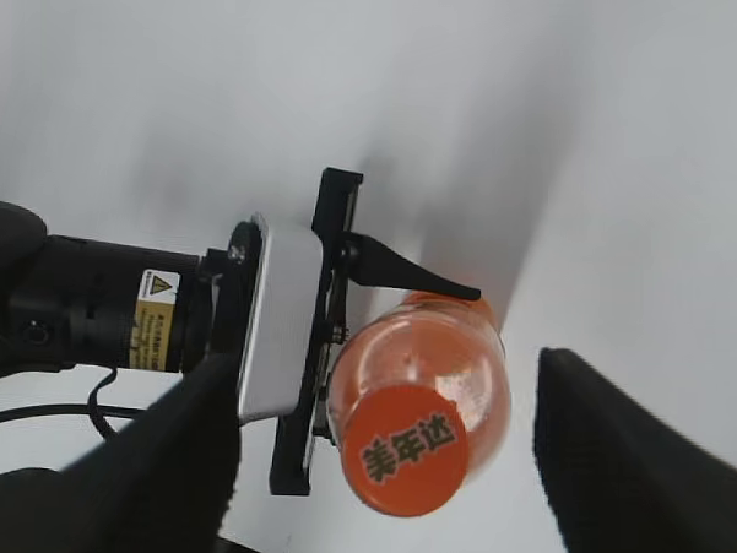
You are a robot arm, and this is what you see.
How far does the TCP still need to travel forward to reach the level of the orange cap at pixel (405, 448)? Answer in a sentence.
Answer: The axial distance from the jaws to the orange cap at pixel (405, 448) is 1.0 cm.
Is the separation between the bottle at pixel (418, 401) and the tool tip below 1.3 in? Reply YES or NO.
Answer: YES.
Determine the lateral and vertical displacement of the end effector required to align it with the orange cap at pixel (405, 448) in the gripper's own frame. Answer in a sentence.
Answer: The in-plane displacement from the gripper axis to the orange cap at pixel (405, 448) amounts to 0.4 cm right and 2.1 cm down.
